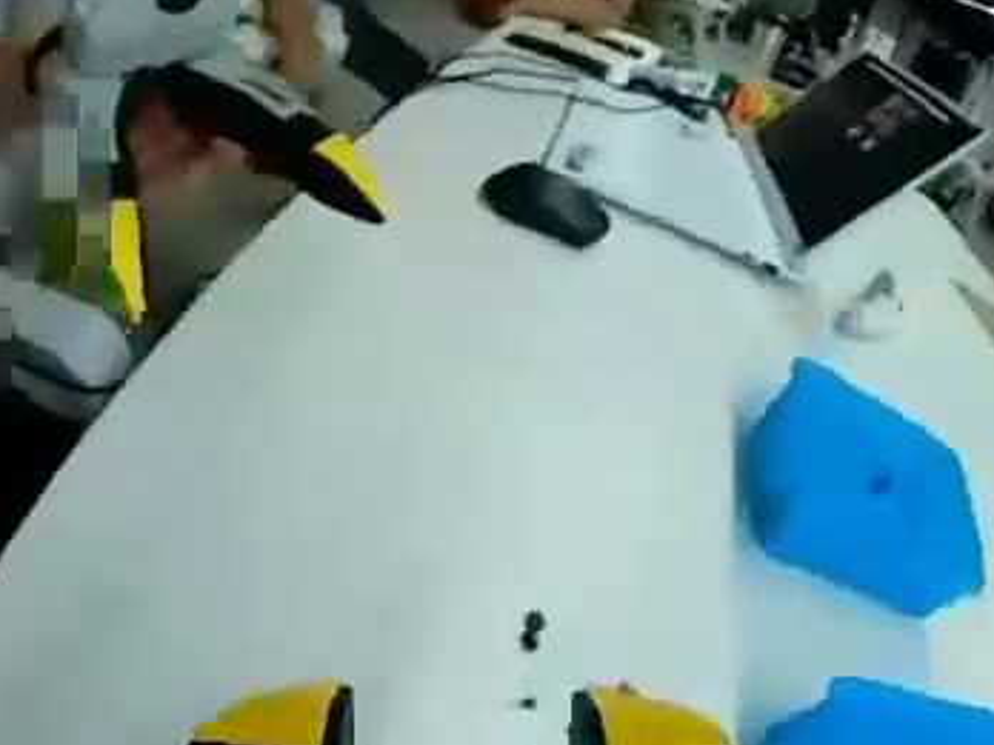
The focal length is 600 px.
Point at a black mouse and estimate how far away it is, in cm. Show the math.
Pixel: (524, 195)
Edge pixels: (492, 176), (605, 233)
Span in the image = √((605 - 492)² + (233 - 176)²) = 127 px
Physical span ≈ 9.5 cm
Distance = focal length · physical span / span in the image = 600 · 9.5 / 127 = 44.9 cm
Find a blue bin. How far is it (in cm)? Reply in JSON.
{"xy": [855, 509], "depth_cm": 25.9}
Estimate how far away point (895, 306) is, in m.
0.485
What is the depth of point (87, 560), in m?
0.205
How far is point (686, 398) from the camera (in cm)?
35.6
